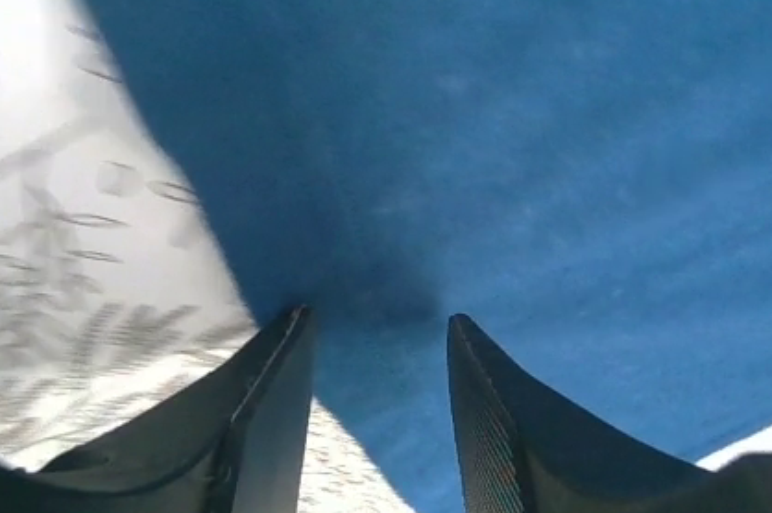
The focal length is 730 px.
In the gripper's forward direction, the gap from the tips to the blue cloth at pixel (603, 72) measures 25 millimetres.
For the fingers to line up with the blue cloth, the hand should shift 42 millimetres to the right.
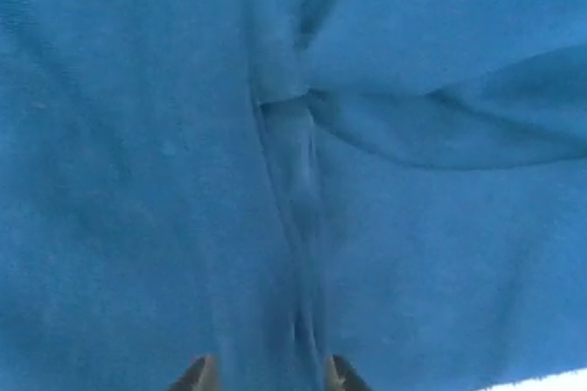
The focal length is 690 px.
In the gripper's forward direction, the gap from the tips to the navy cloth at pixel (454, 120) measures 84 millimetres.
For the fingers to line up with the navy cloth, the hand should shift 54 millimetres to the right.
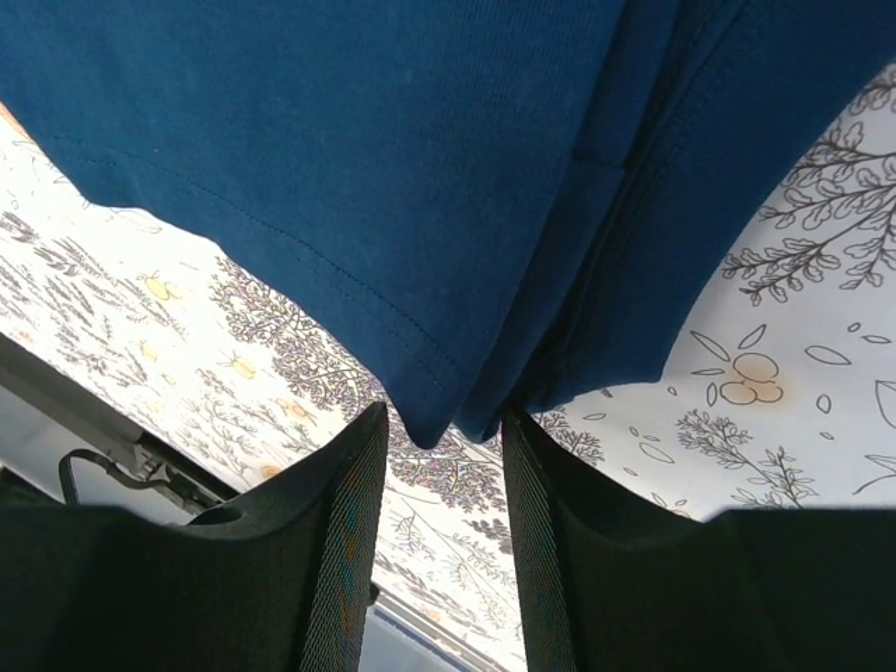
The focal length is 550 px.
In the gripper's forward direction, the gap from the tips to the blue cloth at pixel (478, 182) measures 16 millimetres.
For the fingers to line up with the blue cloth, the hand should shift 7 millimetres to the right.
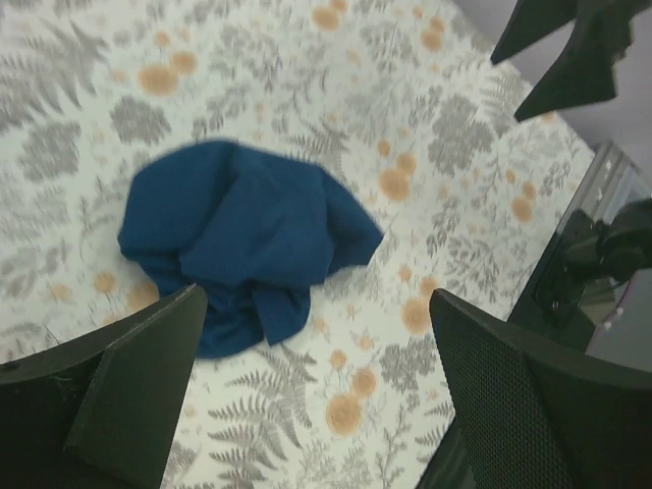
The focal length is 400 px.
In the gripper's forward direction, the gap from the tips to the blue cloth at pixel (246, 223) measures 149 millimetres.
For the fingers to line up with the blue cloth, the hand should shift 60 millimetres to the left.
